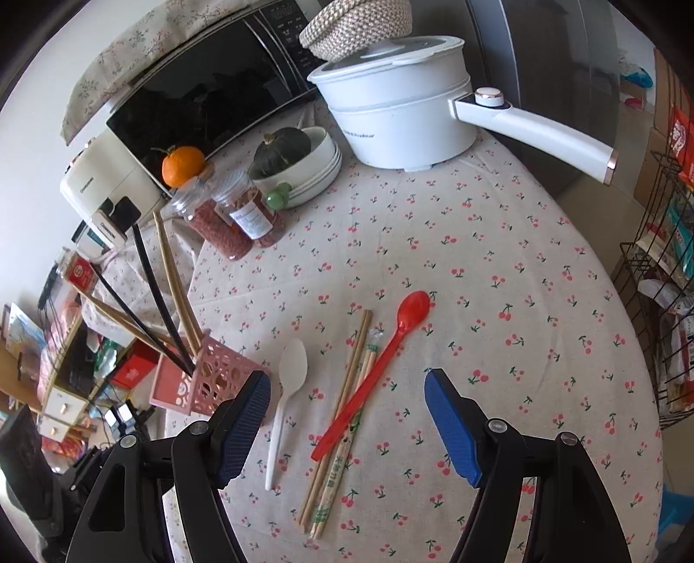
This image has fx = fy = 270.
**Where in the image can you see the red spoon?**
[378, 368]

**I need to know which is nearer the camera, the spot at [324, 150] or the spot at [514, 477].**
spot at [514, 477]

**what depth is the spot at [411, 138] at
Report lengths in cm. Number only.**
29.7

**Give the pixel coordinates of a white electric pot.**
[395, 117]

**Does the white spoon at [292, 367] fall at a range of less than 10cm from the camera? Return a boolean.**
false

